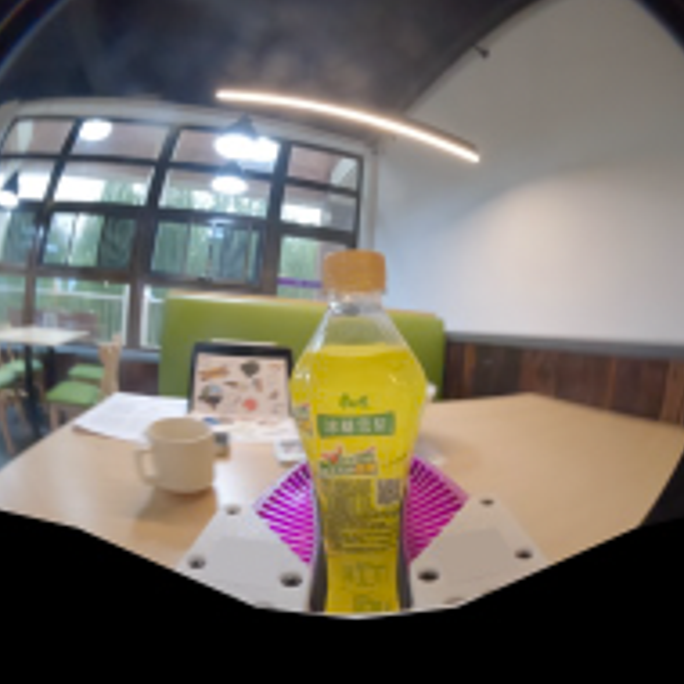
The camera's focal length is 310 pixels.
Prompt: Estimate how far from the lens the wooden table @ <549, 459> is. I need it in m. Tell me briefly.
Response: The range from the camera to the wooden table @ <549, 459> is 0.428 m.

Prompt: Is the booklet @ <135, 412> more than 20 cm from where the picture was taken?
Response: yes

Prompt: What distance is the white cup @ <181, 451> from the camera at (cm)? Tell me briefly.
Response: The depth of the white cup @ <181, 451> is 28.0 cm.

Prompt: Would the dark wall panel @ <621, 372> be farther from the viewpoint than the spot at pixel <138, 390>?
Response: no

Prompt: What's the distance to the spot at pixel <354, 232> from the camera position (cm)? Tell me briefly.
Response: The distance between the lens and the spot at pixel <354, 232> is 335.9 cm.

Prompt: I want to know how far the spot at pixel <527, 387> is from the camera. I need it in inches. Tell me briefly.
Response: The depth of the spot at pixel <527, 387> is 40.5 in.

